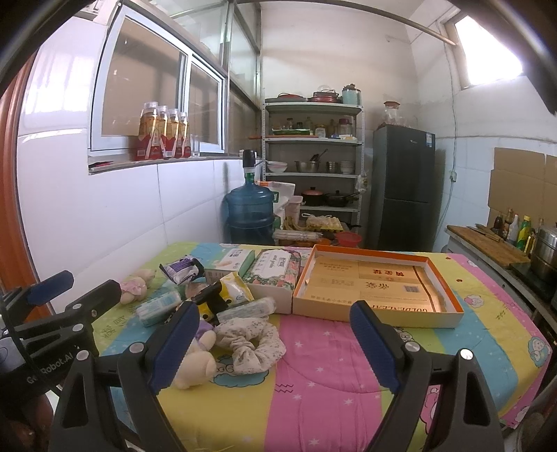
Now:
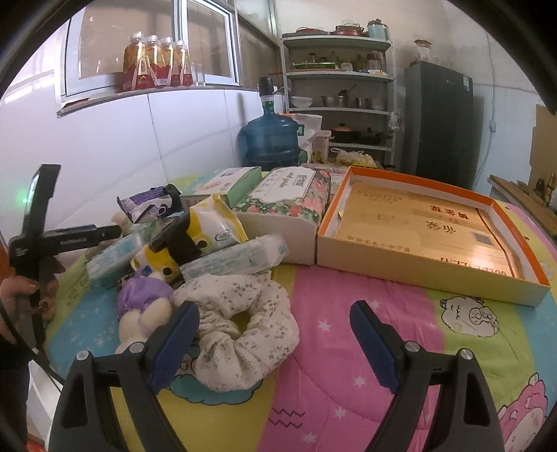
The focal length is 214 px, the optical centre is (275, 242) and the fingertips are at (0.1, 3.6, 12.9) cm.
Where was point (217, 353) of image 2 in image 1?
[247, 355]
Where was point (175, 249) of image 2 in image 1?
[211, 303]
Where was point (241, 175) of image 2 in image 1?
[244, 257]
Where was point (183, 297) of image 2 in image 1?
[225, 329]
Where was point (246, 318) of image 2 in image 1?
[256, 341]
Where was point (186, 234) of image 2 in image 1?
[219, 295]
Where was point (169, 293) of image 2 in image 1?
[212, 328]
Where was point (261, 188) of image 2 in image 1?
[258, 267]
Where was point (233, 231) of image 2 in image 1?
[245, 294]
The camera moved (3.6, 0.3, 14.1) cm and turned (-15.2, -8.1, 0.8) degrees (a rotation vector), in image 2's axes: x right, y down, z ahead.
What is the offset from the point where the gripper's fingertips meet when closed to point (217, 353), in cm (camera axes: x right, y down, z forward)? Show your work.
In image 1: (247, 355)
Lens distortion: large, but it mostly cancels out here
Without the rotation = (247, 355) rotated by (15.2, 8.1, -0.8) degrees = (280, 290)
Disparity in x = 280 − 217 = 63 px
Pixels from centre = 280 − 275 = 5 px
Depth = (focal length × move right − pixels from centre × move ahead) / disparity = (214 × 3.6 − 5 × 14.1) / 63 = (770.4 − 70.5) / 63 = 699.9 / 63 = 11.1 cm
Right of the camera ≈ -3.4 cm
Down from the camera ≈ 6.5 cm
From the fingertips = (right, down, depth) − fingertips = (-3.4, 6.5, 11.1) − (0.1, 3.6, 12.9) = (-3.5, 2.9, -1.8) cm
Between the fingers? no
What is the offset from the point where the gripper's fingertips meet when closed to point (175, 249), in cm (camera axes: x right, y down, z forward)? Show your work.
In image 1: (211, 303)
Lens distortion: small
Without the rotation = (211, 303) rotated by (15.2, 8.1, -0.8) degrees = (245, 244)
Disparity in x = 245 − 175 = 70 px
Pixels from centre = 245 − 275 = -30 px
Depth = (focal length × move right − pixels from centre × move ahead) / disparity = (214 × 3.6 − (-30) × 14.1) / 70 = (770.4 − (-423)) / 70 = 1193.4 / 70 = 17.0 cm
Right of the camera ≈ -8.6 cm
Down from the camera ≈ 0.6 cm
From the fingertips = (right, down, depth) − fingertips = (-8.6, 0.6, 17.0) − (0.1, 3.6, 12.9) = (-8.7, -3.0, 4.1) cm
Between the fingers? no
